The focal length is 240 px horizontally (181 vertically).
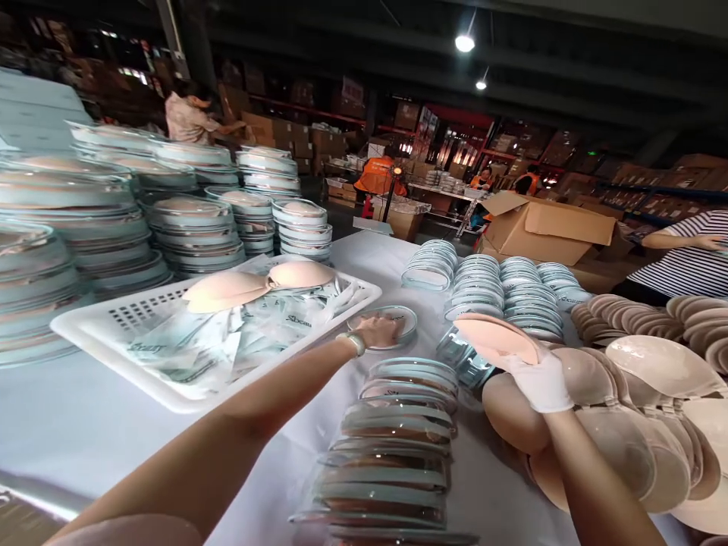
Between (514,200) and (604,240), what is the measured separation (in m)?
0.762

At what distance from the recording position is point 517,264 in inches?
34.39

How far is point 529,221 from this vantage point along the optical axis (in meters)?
1.424

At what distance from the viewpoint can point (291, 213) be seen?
0.740 meters

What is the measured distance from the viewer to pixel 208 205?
68.6 cm

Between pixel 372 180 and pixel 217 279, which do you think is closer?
pixel 217 279

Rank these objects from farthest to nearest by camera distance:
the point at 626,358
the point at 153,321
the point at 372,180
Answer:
the point at 372,180, the point at 153,321, the point at 626,358

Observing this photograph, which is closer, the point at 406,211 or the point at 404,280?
the point at 404,280

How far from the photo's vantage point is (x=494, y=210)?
166.5 cm

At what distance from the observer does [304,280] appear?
23.40 inches

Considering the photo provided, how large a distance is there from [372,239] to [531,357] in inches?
40.11

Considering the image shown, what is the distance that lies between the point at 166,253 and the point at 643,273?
190.0 centimetres

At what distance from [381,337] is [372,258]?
598 millimetres

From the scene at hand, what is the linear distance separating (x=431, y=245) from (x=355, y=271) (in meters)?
0.333

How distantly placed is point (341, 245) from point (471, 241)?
309.9 cm

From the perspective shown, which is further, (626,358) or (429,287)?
(429,287)

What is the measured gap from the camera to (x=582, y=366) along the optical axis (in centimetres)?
35.8

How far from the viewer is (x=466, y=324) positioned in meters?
0.326

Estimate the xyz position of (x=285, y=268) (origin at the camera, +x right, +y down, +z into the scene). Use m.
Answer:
(-0.169, -0.013, 0.615)

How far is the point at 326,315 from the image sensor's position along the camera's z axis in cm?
49.8

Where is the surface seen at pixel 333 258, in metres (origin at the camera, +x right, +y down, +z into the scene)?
(-0.106, -0.074, 0.968)

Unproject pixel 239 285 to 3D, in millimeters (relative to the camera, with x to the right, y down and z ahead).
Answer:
(-234, 33, 554)

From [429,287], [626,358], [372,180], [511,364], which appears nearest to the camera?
[511,364]
